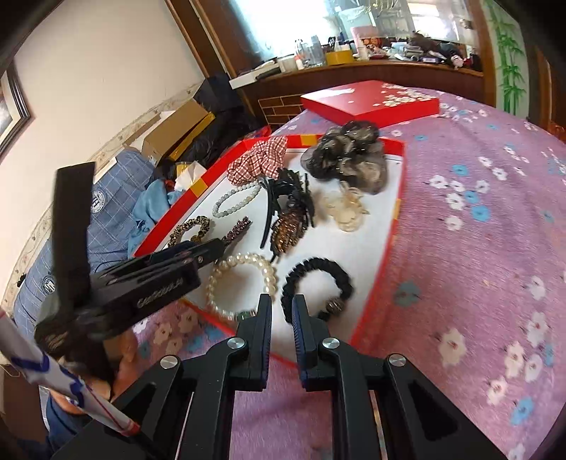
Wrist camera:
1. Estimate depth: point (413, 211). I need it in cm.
approximately 18.1 centimeters
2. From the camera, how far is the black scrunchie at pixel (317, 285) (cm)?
approximately 16.4 centimeters
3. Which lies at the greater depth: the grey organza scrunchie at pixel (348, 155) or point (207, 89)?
point (207, 89)
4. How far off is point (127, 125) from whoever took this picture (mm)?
approximately 978 millimeters
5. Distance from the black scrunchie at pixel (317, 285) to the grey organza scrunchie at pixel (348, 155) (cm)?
approximately 12.9 centimeters
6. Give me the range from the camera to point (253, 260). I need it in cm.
approximately 19.5 centimeters
